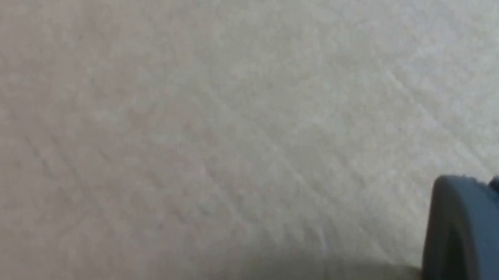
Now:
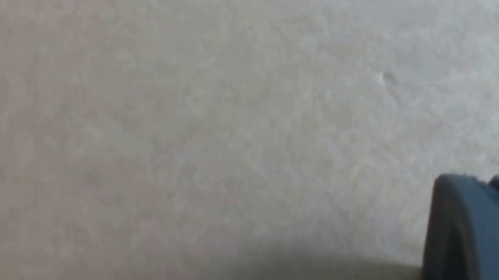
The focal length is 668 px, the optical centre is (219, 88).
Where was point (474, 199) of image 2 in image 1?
on the gripper
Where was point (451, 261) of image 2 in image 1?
on the gripper
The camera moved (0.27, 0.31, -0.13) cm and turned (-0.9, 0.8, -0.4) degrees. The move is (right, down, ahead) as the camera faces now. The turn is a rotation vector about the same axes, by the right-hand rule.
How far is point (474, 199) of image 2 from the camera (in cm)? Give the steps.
Match in image 1: it moves with the camera, so can't triangulate
Estimated depth ≈ 10.1 cm
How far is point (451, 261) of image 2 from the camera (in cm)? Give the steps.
Match in image 1: it moves with the camera, so can't triangulate
Estimated depth ≈ 9.9 cm
